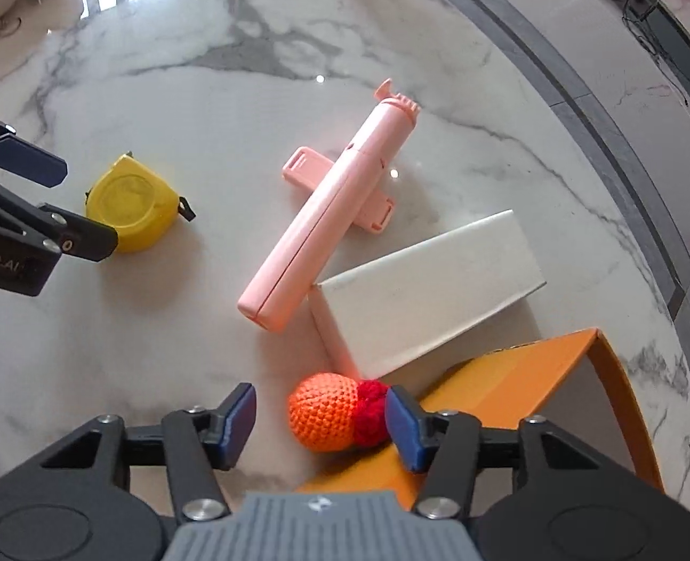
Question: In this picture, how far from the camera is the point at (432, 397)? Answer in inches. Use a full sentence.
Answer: The camera is separated from the point at (432, 397) by 8.0 inches.

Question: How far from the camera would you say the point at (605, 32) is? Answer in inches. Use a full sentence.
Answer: The point at (605, 32) has a depth from the camera of 38.5 inches.

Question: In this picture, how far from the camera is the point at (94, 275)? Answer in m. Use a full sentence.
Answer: From where the picture was taken, the point at (94, 275) is about 0.198 metres away.

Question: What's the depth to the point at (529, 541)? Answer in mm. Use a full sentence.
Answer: Measured from the camera, the point at (529, 541) is 46 millimetres away.

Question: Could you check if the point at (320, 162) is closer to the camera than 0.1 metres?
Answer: No.

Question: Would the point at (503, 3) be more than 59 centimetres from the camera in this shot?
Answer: Yes.

